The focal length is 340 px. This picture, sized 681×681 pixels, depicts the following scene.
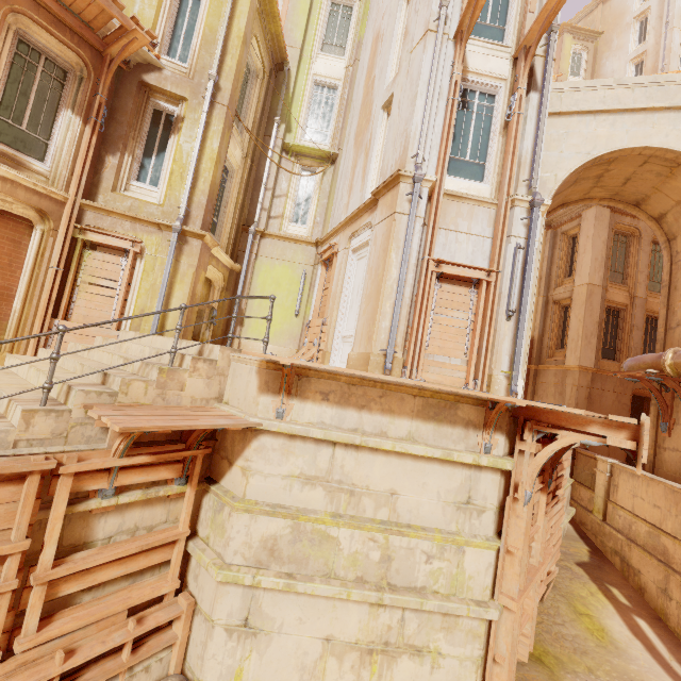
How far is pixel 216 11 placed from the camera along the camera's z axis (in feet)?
32.9

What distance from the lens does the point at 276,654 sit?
4980 millimetres

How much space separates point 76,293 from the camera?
8.69 metres

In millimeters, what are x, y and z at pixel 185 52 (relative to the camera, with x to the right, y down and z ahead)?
(-4618, -8585, 10156)

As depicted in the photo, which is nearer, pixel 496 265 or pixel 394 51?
pixel 496 265

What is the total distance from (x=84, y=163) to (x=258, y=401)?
8193 mm

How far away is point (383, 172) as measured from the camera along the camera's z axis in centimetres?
940

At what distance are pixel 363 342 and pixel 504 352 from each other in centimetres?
317

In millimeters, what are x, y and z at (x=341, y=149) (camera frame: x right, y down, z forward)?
(21, -7463, 13305)

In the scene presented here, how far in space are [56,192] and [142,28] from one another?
4.40 meters

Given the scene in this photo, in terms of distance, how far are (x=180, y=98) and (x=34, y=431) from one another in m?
9.85

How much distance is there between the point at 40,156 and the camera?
834cm

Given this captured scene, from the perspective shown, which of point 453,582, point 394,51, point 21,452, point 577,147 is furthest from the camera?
point 394,51

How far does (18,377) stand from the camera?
19.0ft

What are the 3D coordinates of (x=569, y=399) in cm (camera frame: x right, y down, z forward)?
(1066, 275, 1584)

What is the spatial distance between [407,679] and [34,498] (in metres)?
5.65

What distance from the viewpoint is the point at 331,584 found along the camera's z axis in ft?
16.4

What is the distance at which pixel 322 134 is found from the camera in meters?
14.1

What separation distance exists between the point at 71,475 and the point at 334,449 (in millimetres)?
3378

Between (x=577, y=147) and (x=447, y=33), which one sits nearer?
(x=447, y=33)

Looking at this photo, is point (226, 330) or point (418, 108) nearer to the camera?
point (418, 108)

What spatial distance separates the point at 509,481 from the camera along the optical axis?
5.91 m

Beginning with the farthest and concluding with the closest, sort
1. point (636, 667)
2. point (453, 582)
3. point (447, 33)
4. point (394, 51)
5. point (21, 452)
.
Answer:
point (394, 51)
point (447, 33)
point (636, 667)
point (453, 582)
point (21, 452)
